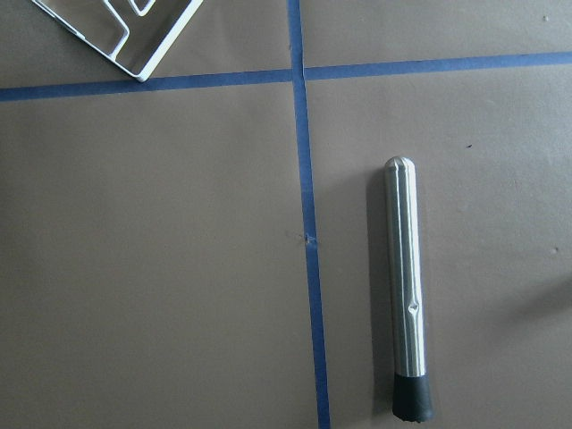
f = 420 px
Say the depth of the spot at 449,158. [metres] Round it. Roughly 0.34m from the viewpoint.
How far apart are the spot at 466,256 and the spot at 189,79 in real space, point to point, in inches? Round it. Close to 11in.
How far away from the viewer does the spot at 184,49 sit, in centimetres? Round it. Around 33cm.
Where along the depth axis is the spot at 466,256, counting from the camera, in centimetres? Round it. Depth: 35cm.
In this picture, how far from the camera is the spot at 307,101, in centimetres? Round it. Depth: 33cm.
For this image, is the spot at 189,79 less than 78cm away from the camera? yes
